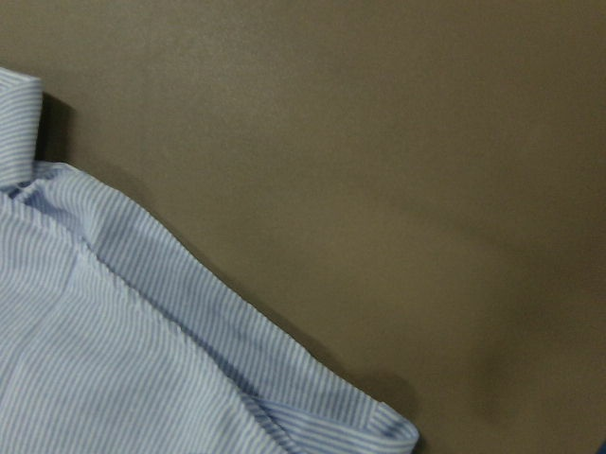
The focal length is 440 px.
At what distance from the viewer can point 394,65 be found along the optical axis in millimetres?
175

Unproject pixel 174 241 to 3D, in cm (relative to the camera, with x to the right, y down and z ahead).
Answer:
(-5.4, 0.7, 18.3)

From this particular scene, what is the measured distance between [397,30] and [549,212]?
0.301 feet

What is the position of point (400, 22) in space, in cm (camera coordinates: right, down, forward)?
(3.9, -8.2, 17.7)

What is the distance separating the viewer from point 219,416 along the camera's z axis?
0.542 feet

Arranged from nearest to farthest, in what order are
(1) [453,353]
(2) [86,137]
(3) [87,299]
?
(1) [453,353], (3) [87,299], (2) [86,137]

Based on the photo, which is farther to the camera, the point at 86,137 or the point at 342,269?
the point at 86,137

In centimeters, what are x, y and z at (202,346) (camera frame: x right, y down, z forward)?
(-4.1, 4.8, 17.4)

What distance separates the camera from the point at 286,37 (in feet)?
0.611

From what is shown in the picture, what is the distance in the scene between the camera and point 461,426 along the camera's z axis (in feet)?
0.513

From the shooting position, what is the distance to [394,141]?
0.563 ft

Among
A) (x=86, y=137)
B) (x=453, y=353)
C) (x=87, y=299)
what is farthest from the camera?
(x=86, y=137)

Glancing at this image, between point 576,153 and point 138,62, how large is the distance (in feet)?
0.607

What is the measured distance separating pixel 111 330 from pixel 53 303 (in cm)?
3.0

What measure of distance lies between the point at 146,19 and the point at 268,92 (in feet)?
0.234

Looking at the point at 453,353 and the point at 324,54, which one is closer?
the point at 453,353

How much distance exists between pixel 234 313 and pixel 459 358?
0.086 meters

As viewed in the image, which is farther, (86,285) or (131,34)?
(131,34)

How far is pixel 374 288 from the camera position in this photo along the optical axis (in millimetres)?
167

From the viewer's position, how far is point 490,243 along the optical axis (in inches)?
6.32

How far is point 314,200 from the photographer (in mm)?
176

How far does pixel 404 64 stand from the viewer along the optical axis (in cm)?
17.4

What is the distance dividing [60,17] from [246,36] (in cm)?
9.8
